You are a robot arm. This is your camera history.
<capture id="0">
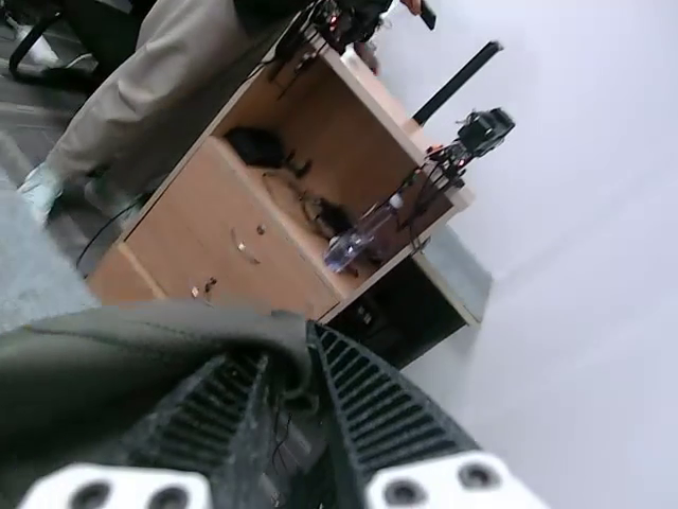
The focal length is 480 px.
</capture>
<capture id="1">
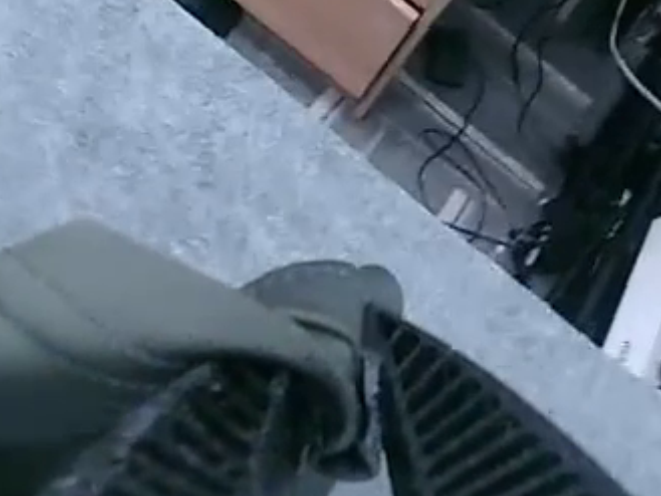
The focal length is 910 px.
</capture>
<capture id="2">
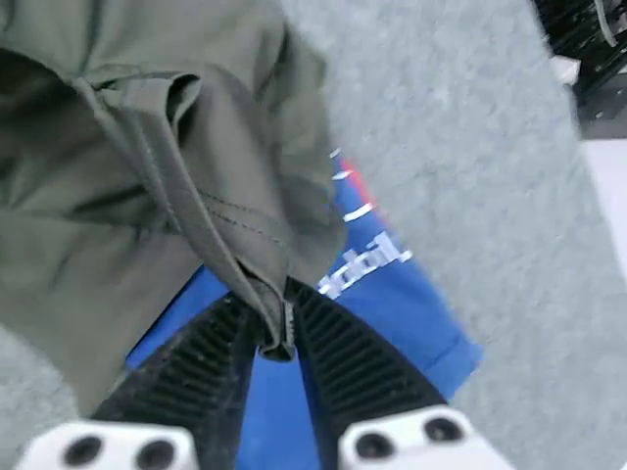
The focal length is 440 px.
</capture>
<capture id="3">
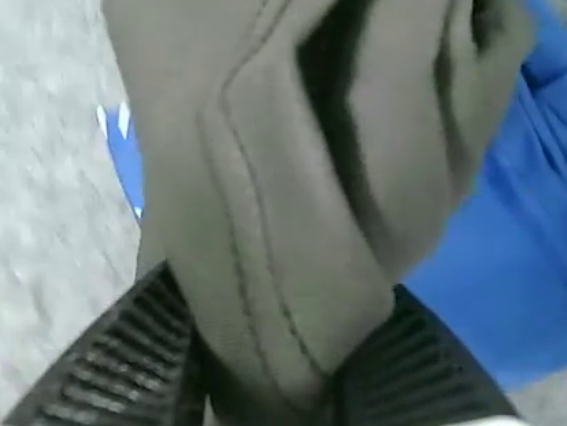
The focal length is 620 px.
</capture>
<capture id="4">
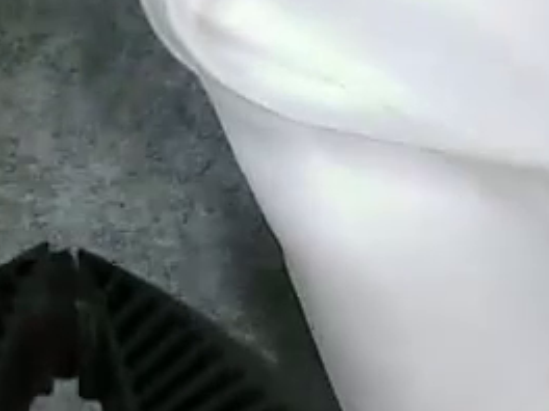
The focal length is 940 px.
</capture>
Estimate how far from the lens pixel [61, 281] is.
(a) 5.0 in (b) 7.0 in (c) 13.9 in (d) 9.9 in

a

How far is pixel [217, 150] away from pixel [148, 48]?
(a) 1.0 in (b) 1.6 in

a

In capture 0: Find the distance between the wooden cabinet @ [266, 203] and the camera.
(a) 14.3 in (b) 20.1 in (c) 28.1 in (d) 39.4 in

d

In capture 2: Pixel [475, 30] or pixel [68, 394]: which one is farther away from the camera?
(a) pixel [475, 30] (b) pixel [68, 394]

a

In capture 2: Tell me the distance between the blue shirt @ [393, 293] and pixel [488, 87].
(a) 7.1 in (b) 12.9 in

a

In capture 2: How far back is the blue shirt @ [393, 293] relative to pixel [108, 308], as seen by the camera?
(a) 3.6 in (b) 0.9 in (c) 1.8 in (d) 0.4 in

c

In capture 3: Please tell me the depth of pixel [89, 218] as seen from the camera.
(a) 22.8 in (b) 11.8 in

b

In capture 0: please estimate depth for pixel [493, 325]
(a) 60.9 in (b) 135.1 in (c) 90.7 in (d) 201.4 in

a

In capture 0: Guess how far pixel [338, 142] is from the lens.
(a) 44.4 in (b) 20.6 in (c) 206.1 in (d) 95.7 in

a

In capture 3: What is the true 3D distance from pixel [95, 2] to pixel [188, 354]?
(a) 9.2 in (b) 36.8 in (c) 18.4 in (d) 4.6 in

a

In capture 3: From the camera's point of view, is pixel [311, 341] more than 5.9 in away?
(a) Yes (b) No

b

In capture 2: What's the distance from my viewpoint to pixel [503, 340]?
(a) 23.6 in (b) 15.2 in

b

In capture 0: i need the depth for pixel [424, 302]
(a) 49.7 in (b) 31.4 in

a

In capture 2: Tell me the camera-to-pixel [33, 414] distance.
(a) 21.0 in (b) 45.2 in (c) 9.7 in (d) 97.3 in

c

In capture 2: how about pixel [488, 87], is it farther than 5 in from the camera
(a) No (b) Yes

b

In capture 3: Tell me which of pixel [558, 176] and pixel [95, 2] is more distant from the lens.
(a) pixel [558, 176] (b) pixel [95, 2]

b

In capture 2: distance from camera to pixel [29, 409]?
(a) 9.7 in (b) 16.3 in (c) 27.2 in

a

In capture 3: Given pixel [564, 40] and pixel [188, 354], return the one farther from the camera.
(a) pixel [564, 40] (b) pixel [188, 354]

a

